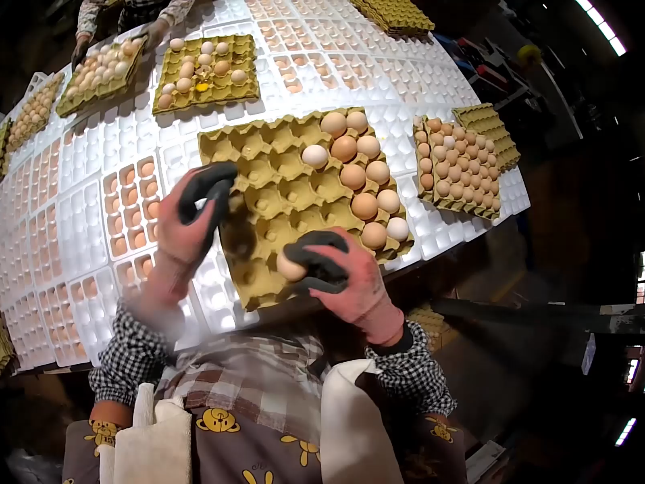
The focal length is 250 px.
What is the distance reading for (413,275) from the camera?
147.7 cm

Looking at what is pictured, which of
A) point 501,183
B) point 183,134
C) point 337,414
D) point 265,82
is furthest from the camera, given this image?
point 501,183

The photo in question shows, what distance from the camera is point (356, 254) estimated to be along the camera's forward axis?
0.900 feet

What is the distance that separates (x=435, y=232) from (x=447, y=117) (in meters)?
0.47

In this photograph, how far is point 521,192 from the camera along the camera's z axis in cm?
81.7

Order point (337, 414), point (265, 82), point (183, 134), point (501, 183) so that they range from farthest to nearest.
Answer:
point (501, 183) > point (265, 82) > point (183, 134) > point (337, 414)

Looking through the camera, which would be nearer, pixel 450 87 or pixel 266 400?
pixel 266 400

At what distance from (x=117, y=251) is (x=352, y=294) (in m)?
0.55

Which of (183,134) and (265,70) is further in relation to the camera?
(265,70)

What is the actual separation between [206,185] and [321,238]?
5.61 inches

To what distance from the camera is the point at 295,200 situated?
38.9 cm

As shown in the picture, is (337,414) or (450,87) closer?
(337,414)

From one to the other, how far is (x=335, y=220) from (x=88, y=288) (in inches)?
24.45

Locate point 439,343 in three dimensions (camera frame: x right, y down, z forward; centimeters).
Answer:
(82.4, 70.1, 148.0)

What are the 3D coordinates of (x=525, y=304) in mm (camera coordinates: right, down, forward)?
(1926, 579, 1677)

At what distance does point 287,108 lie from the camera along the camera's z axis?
58.6 cm

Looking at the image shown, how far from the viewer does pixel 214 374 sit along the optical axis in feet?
0.77

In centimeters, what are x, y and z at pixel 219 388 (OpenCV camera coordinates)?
(-10.2, 15.0, 20.3)

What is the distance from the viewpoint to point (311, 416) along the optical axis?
20.1 cm

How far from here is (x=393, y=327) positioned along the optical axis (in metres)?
0.28

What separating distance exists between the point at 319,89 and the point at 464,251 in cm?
147.2

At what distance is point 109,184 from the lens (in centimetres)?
45.2

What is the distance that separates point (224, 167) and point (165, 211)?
0.08 meters
